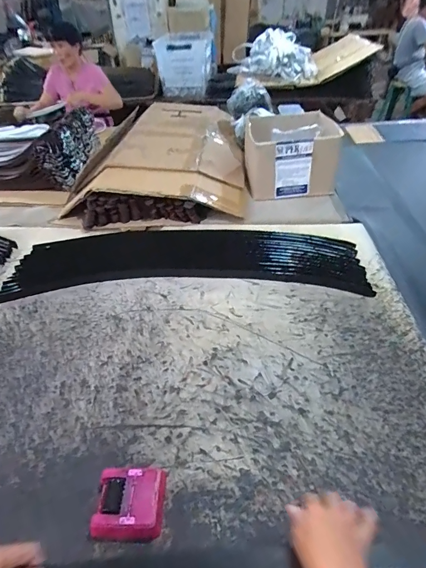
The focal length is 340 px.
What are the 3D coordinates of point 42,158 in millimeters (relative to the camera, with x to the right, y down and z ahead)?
(-708, -521, 1419)

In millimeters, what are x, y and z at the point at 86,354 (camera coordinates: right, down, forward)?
(-315, 175, 849)

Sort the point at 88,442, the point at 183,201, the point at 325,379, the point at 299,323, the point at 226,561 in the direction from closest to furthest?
the point at 226,561 → the point at 88,442 → the point at 325,379 → the point at 299,323 → the point at 183,201

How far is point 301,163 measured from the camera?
4.441ft

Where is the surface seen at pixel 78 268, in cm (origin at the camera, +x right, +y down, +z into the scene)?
(-44.3, -5.0, 112.2)

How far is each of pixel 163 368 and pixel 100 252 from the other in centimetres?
52.6

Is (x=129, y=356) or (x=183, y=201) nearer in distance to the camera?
(x=129, y=356)

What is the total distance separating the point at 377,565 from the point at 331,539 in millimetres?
181

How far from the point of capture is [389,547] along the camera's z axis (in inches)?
21.25

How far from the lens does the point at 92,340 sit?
88.0cm

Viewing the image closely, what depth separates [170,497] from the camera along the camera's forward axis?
0.606 m

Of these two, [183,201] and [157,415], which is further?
[183,201]

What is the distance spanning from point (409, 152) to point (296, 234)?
3.842 ft

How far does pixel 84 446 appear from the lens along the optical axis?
678mm

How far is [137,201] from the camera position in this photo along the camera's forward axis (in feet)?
3.961

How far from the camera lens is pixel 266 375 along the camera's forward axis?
0.787m

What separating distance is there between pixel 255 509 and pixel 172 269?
0.705m

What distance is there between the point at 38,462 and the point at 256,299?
2.078 feet

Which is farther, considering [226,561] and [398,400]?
[398,400]

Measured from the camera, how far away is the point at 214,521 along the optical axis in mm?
579

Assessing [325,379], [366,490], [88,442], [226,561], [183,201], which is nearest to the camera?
[226,561]

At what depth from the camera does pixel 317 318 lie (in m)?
0.915

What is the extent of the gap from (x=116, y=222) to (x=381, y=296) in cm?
92.6
